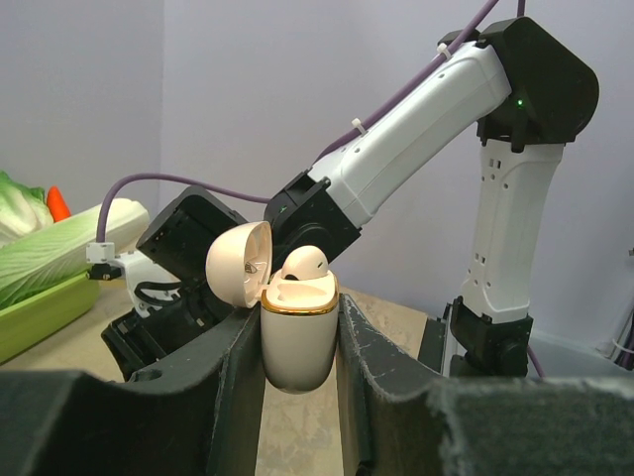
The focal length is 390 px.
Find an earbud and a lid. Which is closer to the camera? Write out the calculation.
Earbud: at (307, 263), depth ≈ 12.7 cm
Lid: at (241, 253), depth ≈ 10.2 cm
Depths: 10.2 < 12.7
Closer: lid
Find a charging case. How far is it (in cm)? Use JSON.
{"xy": [298, 311], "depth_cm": 10.1}
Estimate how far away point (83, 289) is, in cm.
51.6
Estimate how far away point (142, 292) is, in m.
0.35
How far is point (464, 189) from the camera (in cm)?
71.4
